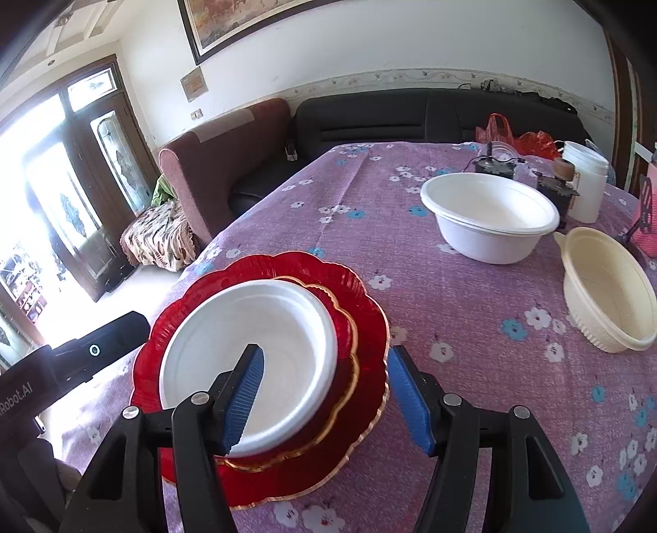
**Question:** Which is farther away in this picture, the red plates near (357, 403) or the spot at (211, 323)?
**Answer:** The spot at (211, 323), it's more distant.

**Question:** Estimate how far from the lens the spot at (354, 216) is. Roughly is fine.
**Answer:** Maybe 0.33 m.

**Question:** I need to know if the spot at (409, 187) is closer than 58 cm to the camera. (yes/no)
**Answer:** Yes

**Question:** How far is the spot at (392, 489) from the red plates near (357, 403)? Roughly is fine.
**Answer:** Approximately 0.07 m.

